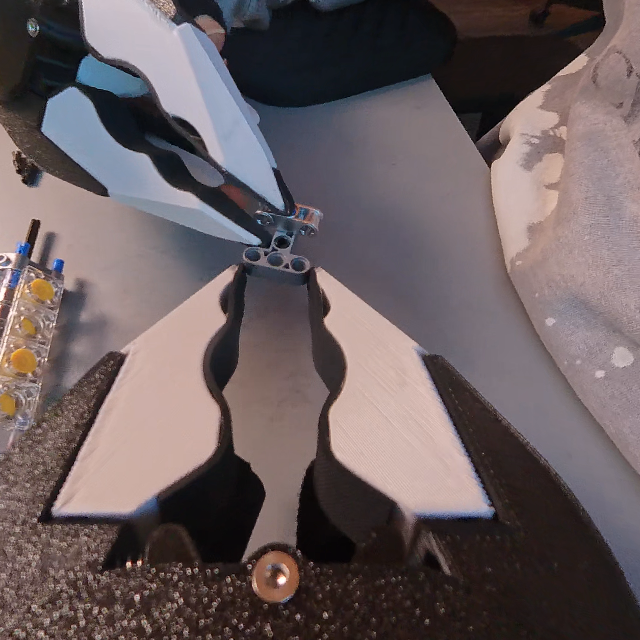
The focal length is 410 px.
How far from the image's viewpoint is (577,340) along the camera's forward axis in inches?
7.50

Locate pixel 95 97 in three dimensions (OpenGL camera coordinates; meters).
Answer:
(-0.083, 0.082, -0.142)

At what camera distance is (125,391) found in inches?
3.22

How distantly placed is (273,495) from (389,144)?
0.720ft

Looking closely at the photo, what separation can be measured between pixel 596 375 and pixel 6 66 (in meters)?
0.267

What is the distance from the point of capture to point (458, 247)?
0.760ft

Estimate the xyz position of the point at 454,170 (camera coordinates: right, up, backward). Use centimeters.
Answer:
(8.1, 9.3, -26.2)

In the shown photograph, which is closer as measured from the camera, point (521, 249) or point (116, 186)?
point (116, 186)

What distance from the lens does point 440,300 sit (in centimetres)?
21.3

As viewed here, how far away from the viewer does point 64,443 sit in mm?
70

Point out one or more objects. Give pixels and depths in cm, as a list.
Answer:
- shiny grey connector (289, 220): 13.9 cm
- grey table (350, 155): 25.8 cm

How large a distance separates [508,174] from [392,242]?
79 mm

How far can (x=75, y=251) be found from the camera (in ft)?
0.646

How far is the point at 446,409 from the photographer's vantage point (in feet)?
0.276

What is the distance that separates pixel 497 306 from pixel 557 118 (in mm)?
126

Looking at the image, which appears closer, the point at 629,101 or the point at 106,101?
the point at 106,101

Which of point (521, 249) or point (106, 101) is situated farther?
point (521, 249)

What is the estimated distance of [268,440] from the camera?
0.548 feet
